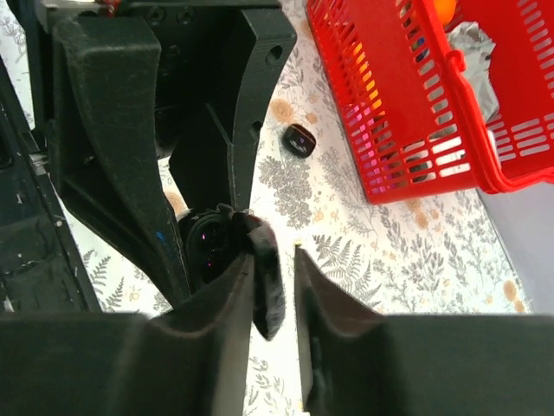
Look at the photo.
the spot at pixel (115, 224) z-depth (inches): 5.6
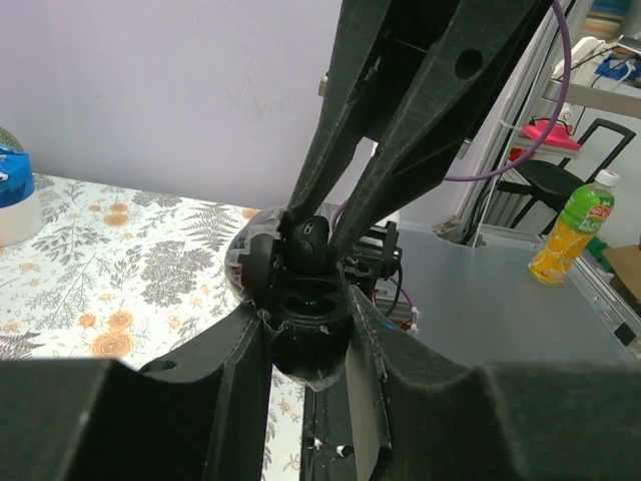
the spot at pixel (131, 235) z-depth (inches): 25.3
